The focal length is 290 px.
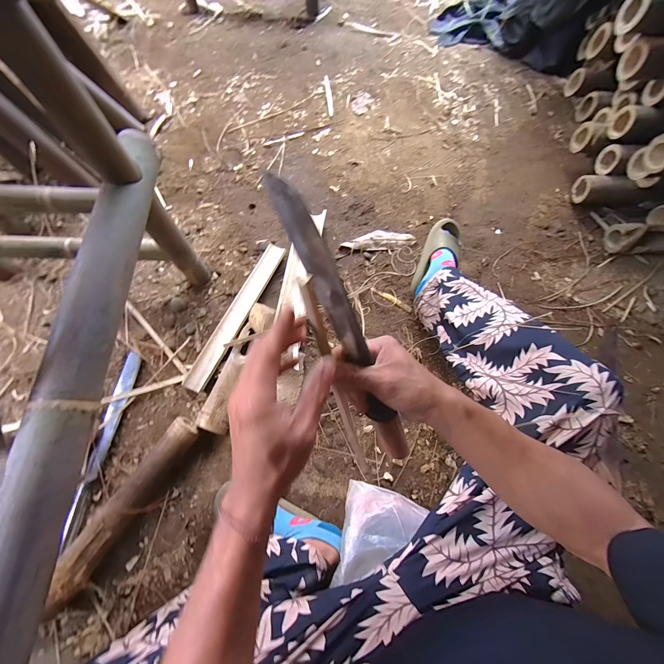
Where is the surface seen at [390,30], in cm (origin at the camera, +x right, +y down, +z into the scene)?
(24.8, -127.2, 123.7)

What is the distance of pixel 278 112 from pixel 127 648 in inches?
52.74

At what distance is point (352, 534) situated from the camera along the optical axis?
518 millimetres

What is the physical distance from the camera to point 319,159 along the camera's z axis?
3.184 ft

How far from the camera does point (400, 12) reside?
4.184 ft

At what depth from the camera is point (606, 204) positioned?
3.074ft

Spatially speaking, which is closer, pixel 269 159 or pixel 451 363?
pixel 451 363

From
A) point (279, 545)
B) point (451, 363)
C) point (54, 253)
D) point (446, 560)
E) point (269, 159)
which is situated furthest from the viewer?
point (269, 159)

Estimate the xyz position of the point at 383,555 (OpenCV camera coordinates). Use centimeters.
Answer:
(8.8, 38.1, 50.0)

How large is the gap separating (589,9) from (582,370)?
1.249m

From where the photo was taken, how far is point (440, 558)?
15.28 inches

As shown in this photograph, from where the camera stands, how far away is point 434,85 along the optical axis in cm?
109.1

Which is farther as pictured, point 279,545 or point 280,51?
point 280,51

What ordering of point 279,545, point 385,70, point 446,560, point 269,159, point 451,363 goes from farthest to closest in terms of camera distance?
point 385,70 > point 269,159 > point 451,363 > point 279,545 > point 446,560

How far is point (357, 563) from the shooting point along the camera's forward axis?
0.497 metres

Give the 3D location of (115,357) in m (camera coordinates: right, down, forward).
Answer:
(-0.535, 0.062, 0.723)

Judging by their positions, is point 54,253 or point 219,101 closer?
point 54,253

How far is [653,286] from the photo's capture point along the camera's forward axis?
84.4cm

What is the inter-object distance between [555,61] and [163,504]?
185.4 cm

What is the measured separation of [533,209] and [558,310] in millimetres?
340

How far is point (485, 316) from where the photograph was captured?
1.963 feet

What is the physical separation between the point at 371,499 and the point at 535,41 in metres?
1.671

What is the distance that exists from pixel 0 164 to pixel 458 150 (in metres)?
1.472
